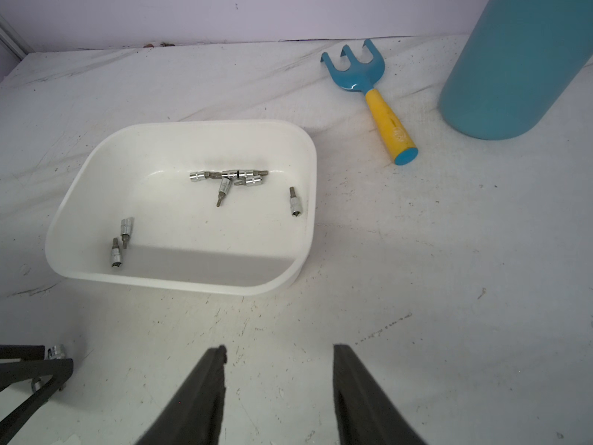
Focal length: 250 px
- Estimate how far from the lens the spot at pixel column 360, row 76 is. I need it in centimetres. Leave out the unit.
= 33.2
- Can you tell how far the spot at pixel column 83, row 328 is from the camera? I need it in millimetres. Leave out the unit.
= 237
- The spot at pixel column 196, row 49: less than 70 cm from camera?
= yes
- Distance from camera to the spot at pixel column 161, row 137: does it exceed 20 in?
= no
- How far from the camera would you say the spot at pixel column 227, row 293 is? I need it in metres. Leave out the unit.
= 0.176
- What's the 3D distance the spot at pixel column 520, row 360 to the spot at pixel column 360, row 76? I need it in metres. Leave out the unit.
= 0.316
